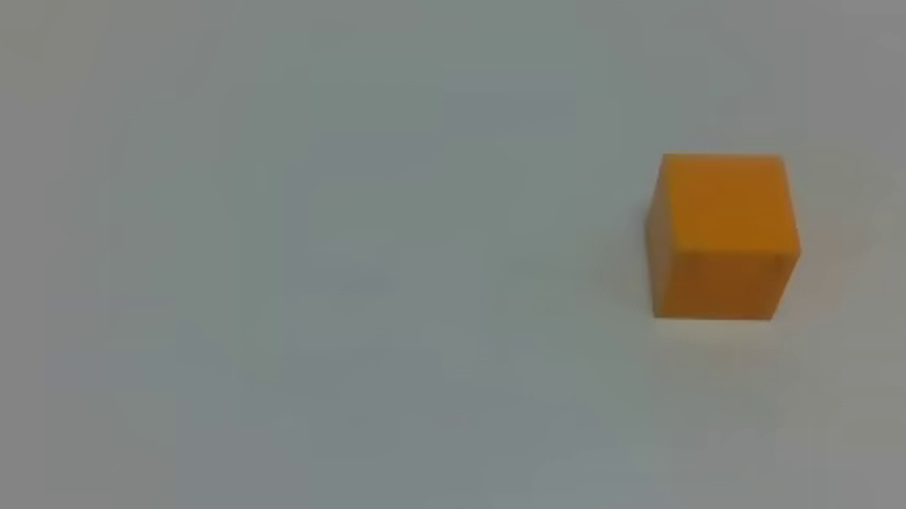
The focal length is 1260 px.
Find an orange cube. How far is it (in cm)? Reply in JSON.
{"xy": [722, 231], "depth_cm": 36.8}
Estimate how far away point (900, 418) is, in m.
0.38
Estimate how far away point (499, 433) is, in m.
0.37
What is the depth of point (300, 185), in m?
0.43
